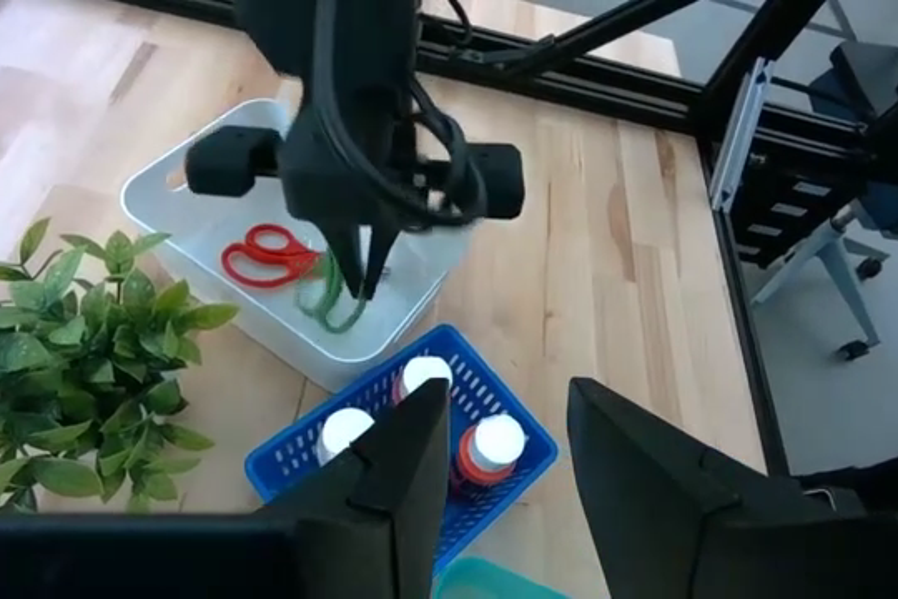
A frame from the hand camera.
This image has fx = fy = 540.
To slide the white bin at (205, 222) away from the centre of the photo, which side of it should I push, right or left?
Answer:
Right.
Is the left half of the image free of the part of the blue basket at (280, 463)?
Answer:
No.
